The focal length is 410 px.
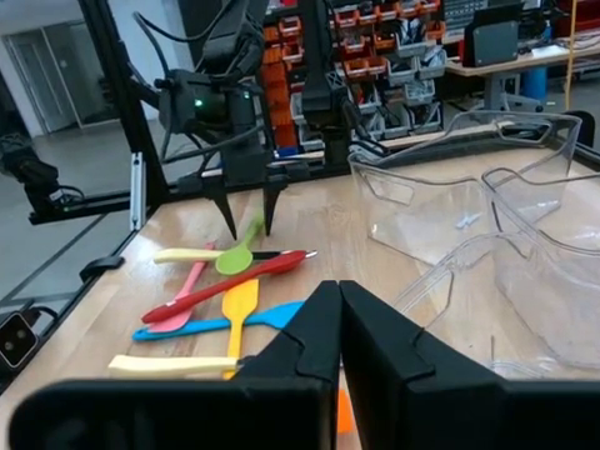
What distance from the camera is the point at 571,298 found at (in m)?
0.370

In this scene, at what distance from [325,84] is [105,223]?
309.5 centimetres

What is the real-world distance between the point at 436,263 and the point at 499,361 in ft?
0.499

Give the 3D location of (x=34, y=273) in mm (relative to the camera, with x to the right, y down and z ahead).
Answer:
(-1747, 317, 2633)

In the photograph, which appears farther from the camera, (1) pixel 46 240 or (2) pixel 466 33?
(1) pixel 46 240

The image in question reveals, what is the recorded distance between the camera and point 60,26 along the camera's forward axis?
4865 millimetres

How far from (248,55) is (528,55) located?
93.36 inches

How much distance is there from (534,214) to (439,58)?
6.572 ft

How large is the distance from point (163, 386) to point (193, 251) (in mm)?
516

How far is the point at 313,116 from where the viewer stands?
71.7 centimetres

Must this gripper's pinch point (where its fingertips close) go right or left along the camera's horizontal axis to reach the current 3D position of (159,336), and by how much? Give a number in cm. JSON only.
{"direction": "left", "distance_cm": 15.3}

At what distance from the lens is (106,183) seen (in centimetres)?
335.3

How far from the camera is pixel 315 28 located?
656 millimetres

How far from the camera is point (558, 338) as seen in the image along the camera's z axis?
33.1 cm

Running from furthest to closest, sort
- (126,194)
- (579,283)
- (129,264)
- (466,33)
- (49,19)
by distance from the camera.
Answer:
1. (49,19)
2. (466,33)
3. (126,194)
4. (129,264)
5. (579,283)

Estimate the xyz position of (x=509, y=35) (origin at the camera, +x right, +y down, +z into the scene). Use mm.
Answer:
(1148, -1039, 2231)

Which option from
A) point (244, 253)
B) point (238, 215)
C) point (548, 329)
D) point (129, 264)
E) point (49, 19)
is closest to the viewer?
point (548, 329)

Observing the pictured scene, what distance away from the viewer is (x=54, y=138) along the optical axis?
5.133 meters

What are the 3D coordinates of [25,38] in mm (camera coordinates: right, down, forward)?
(-3288, -2238, 4818)

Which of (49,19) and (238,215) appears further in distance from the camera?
(49,19)

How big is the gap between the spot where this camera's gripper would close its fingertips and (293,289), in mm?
352

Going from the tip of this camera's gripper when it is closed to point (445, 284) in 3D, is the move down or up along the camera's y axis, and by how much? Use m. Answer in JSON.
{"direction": "down", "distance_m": 0.042}

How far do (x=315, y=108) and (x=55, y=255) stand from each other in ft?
9.130

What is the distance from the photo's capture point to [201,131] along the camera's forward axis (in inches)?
19.49

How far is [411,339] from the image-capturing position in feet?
0.233

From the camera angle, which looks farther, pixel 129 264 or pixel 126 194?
pixel 126 194

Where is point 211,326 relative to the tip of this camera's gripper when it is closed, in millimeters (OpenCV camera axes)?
(-100, 84, 303)
